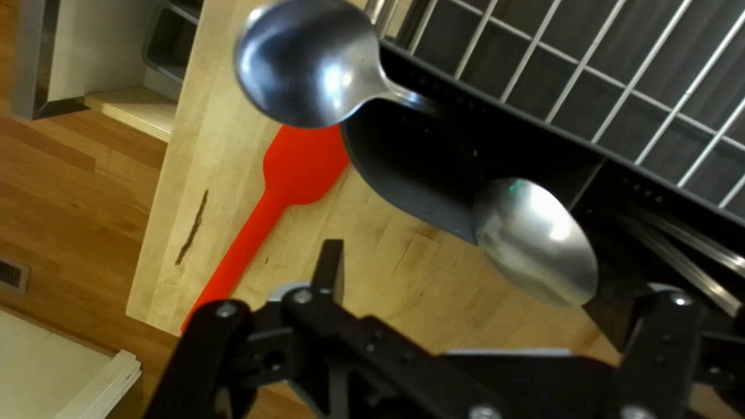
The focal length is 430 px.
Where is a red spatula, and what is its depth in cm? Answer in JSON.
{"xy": [306, 159], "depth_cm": 32.3}
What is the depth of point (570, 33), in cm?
23.9
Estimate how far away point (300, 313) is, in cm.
10.8
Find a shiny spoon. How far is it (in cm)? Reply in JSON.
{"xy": [531, 239], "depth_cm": 15.7}
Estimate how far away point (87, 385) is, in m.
1.470
